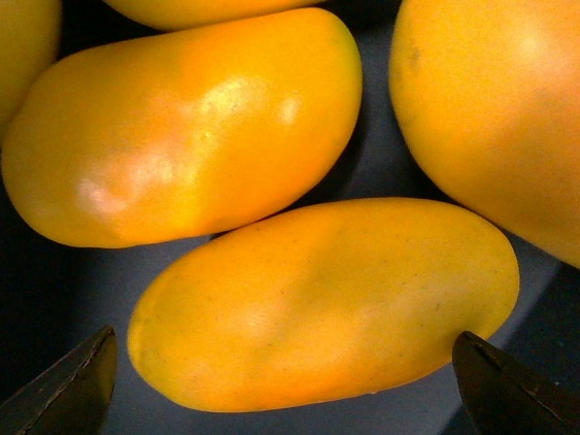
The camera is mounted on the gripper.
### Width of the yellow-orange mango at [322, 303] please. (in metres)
0.052 m

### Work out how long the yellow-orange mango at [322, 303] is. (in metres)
0.106 m

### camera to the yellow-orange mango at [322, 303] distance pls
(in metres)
0.099 m

